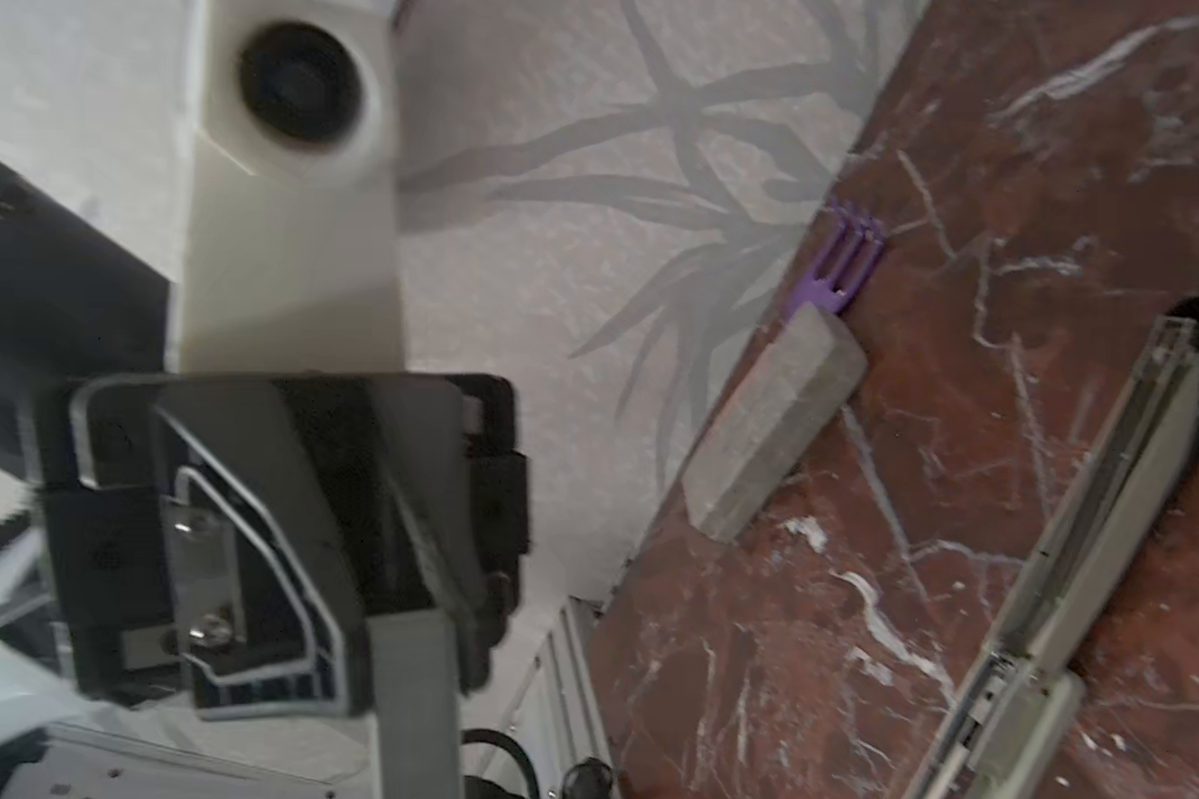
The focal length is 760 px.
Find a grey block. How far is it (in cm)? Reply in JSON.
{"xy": [801, 378], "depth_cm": 48.7}
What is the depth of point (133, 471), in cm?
15.2
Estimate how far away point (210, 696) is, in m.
0.153
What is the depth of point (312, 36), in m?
0.142
